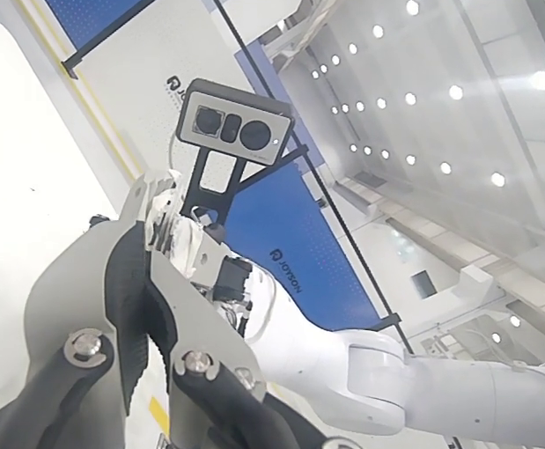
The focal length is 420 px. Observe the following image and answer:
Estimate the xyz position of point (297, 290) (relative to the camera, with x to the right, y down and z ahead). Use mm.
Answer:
(187, 517, 3411)

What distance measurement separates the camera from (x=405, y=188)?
8364mm

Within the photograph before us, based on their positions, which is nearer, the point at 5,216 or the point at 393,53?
the point at 5,216

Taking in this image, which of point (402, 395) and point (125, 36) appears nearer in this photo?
point (402, 395)

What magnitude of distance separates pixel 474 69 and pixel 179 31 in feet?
14.240

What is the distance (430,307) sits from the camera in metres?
6.779

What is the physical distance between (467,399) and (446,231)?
7608 millimetres

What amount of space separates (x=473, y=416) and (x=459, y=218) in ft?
25.559

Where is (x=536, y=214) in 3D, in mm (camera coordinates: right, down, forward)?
(3379, -111, 6416)

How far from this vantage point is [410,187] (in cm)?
839.7

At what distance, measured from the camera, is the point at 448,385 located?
20.38 inches

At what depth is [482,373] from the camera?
52.6 cm

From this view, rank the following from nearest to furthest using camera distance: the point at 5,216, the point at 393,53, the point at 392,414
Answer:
the point at 5,216, the point at 392,414, the point at 393,53

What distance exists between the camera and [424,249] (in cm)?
725.5

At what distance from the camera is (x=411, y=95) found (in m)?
7.237

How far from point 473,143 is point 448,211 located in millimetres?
1541

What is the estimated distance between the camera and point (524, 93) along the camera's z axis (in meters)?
5.529

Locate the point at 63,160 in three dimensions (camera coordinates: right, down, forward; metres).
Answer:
(-0.321, -0.104, 0.613)

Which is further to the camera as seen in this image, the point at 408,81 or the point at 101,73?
the point at 408,81

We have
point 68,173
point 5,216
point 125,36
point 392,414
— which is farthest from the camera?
point 125,36

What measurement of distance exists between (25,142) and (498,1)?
5763mm

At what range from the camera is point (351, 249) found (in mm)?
3381

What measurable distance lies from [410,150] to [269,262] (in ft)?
17.685
